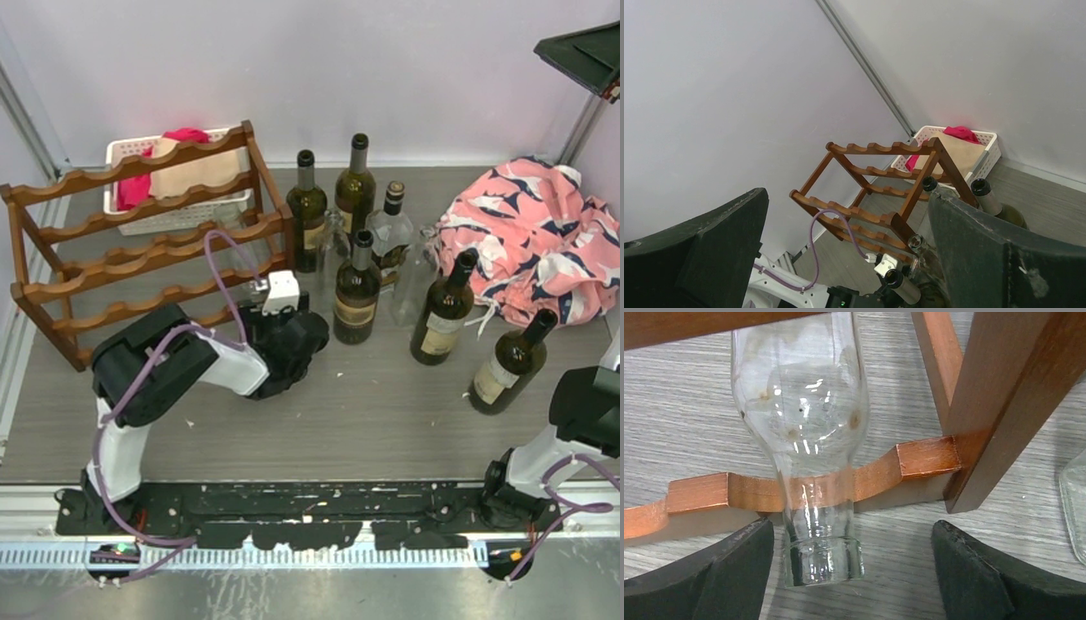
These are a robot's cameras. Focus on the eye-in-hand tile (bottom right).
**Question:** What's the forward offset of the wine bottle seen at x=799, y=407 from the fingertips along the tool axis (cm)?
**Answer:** 1.5 cm

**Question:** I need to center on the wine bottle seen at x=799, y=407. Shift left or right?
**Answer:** Left

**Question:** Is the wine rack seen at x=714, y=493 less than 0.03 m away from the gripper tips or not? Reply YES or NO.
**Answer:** NO

